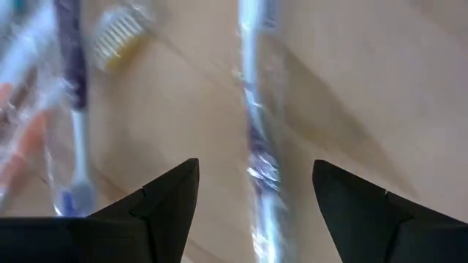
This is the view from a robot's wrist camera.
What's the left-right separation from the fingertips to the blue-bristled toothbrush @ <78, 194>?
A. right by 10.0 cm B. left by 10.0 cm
B
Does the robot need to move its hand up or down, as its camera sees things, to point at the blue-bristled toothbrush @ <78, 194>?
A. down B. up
A
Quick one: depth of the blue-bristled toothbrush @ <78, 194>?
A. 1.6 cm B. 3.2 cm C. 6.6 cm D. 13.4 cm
D
